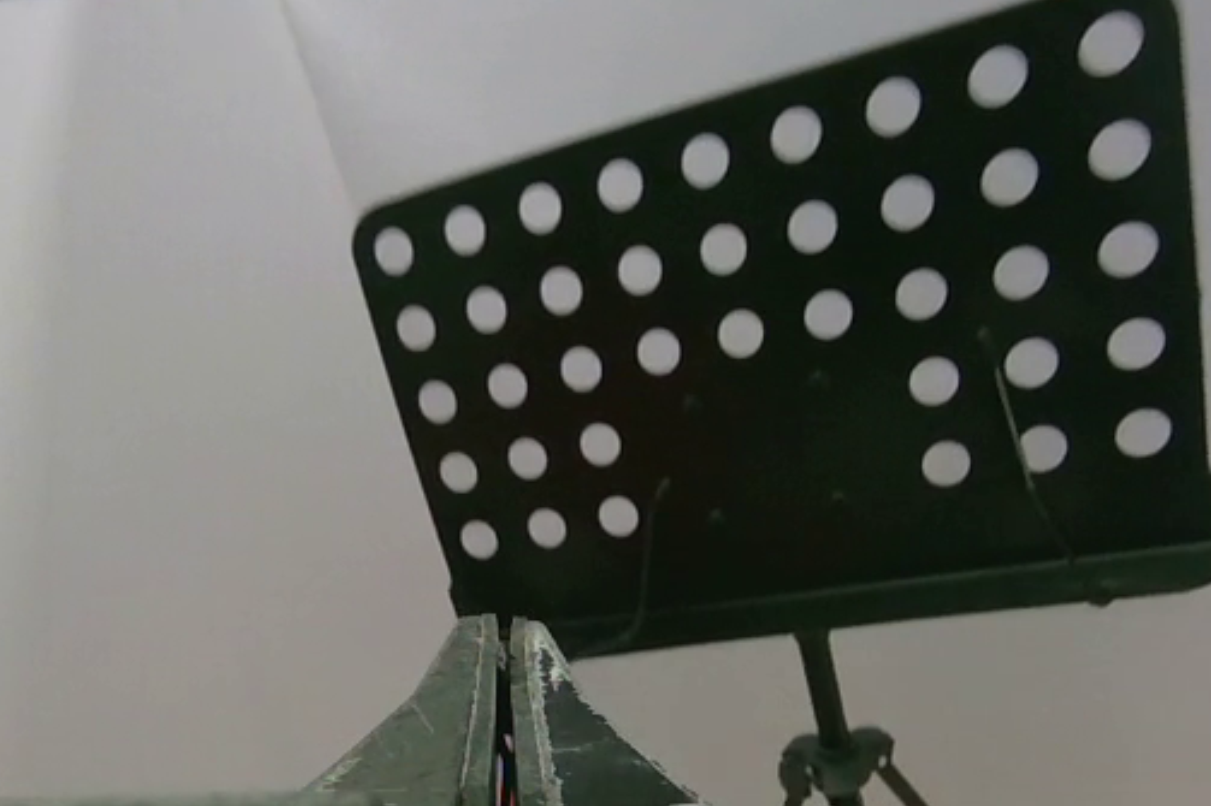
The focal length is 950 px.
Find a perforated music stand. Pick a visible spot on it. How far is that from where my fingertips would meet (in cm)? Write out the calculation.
Where the fingertips would meet: pixel (506, 641), depth ≈ 14.9 cm
Perforated music stand: pixel (810, 354), depth ≈ 47.0 cm
Ahead = object depth − fingertip depth = 47.0 − 14.9 = 32.1 cm
Right of the fingertips ≈ 14.8 cm
Down from the fingertips ≈ -10.4 cm
Distance = √(ahead² + right² + down²) = √(32.1² + 14.8² + (-10.4)²) = 36.8 cm
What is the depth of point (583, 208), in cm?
47.7
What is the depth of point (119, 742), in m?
0.734
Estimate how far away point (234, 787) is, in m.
0.811
